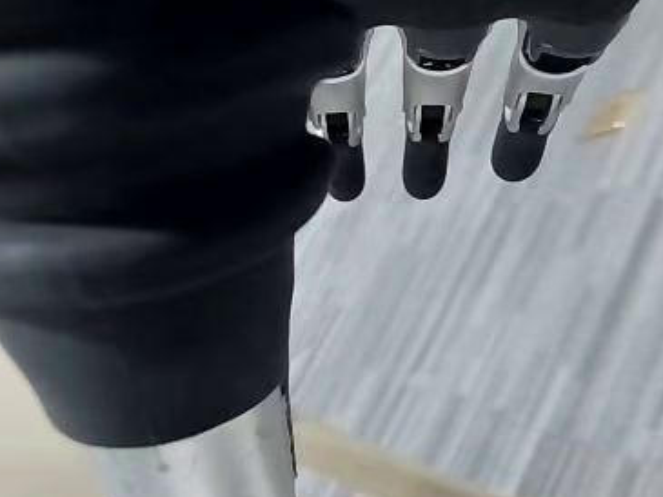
is the camera less than 3 in away from point (289, 95)
[A] No [B] Yes
[B] Yes

From the camera, how far is point (582, 485)?
[A] 27.0 in [B] 17.7 in [C] 63.1 in [D] 41.3 in
[A] 27.0 in

Give me the depth of point (574, 399).
[A] 30.2 in [B] 7.1 in [C] 62.3 in [D] 14.7 in
[A] 30.2 in

Find the real distance, not the image one, between point (460, 360) and point (485, 425).
[A] 4.4 in [B] 16.9 in [C] 6.9 in [D] 10.8 in
[C] 6.9 in

Looking at this photo, what's the depth of point (393, 370)?
[A] 48.0 in [B] 188.9 in [C] 95.2 in
[A] 48.0 in

how far away is point (393, 370) from point (574, 399)
[A] 30.1 in [B] 19.8 in [C] 45.6 in [D] 69.3 in
[B] 19.8 in

which of point (485, 425) and point (429, 372) does the camera see from farther away
[A] point (429, 372) [B] point (485, 425)
[A] point (429, 372)

